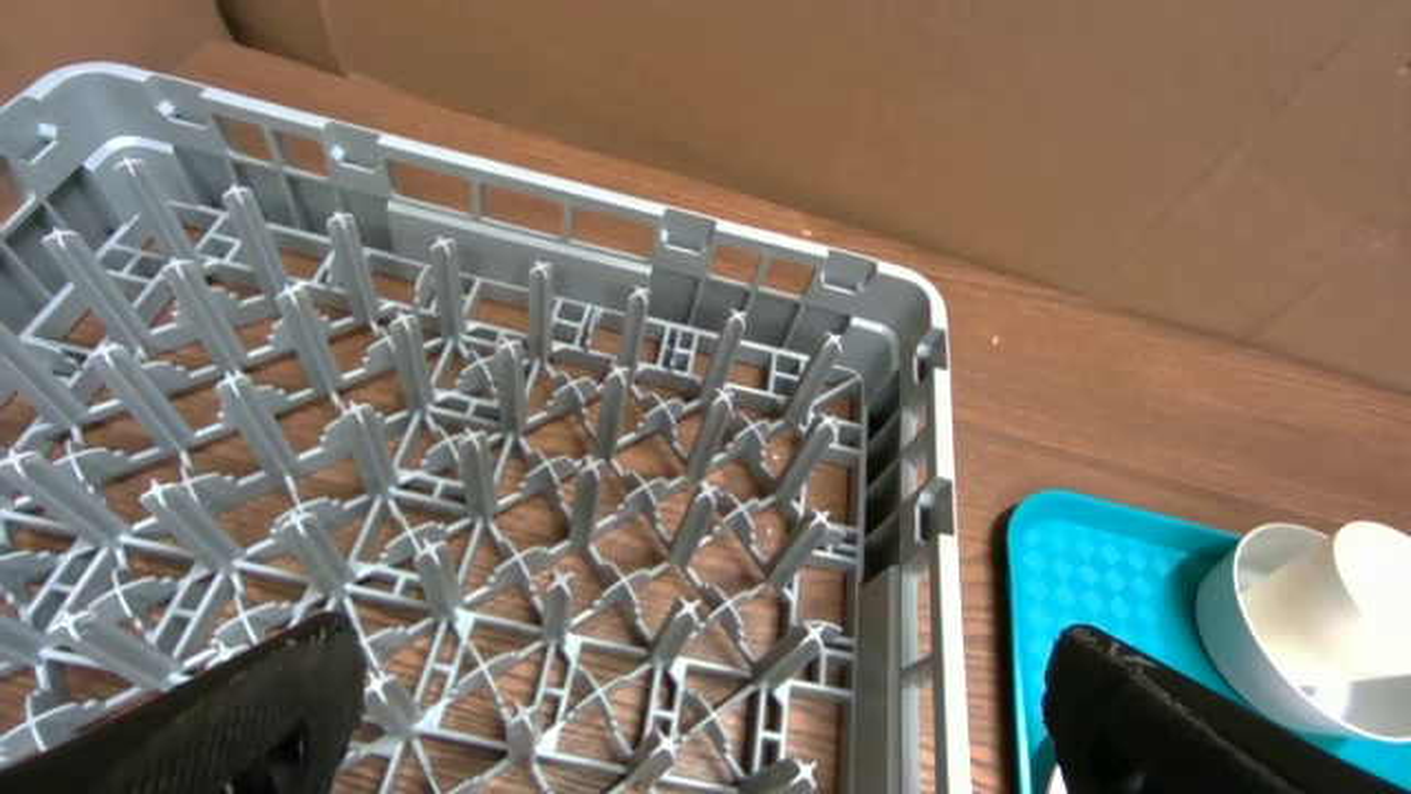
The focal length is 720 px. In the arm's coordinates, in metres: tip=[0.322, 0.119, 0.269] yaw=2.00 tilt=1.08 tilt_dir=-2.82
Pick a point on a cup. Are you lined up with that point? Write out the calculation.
Cup: at (1330, 605)
Where the gripper would land, going straight down: below the picture
Offset right in the picture ~ 0.371 m
Offset up in the picture ~ 0.100 m
Picture right, in the arm's axes = (cos(yaw), sin(yaw)) = (cos(2.00), sin(2.00)) = (-0.416, 0.909)
Picture up, in the arm's axes = (-sin(yaw), cos(yaw)) = (-0.909, -0.416)
Move = offset right * picture right + offset up * picture up = 0.371 * (-0.416, 0.909) + 0.100 * (-0.909, -0.416) = (-0.245, 0.296) m
Target = tip + move = (0.322, 0.119) + (-0.245, 0.296) = (0.077, 0.415) m
Distance to move = sqrt((-0.245)**2 + 0.296**2) = 0.384 m
Lined up (within 0.02 m)? 0.384 >= 0.02, so no
